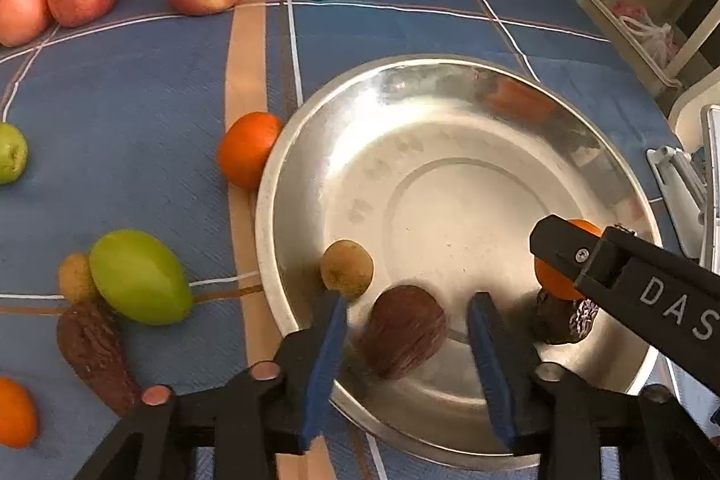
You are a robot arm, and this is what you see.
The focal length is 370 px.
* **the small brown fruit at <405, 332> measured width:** 38 millimeters.
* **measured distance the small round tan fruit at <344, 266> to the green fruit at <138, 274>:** 88 millimeters.
